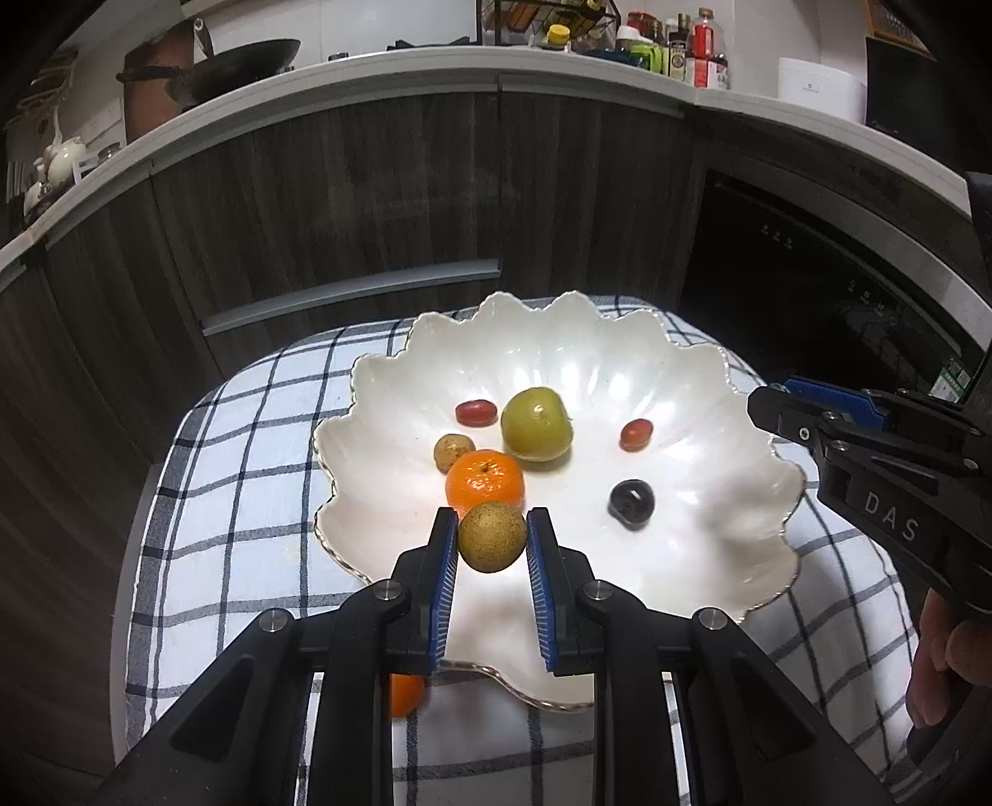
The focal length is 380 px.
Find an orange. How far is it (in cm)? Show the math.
Position in the image: (480, 477)
Edges: (445, 487), (522, 476)
Size in pixels = √((522 - 445)² + (487 - 476)²) = 78 px
Actual size ≈ 4.4 cm
Depth = focal length · actual size / size in pixels = 380 · 4.4 / 78 = 21.4 cm
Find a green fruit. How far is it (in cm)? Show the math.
Position in the image: (535, 423)
Edges: (523, 391), (547, 461)
Size in pixels = √((547 - 523)² + (461 - 391)²) = 74 px
Actual size ≈ 4.6 cm
Depth = focal length · actual size / size in pixels = 380 · 4.6 / 74 = 23.6 cm
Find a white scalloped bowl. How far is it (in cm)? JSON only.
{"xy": [714, 547], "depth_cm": 19.1}
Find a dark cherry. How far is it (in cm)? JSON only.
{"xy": [632, 499], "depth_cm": 20.9}
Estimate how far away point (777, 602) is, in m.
0.172
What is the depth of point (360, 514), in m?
0.186
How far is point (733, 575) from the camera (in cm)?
16.3
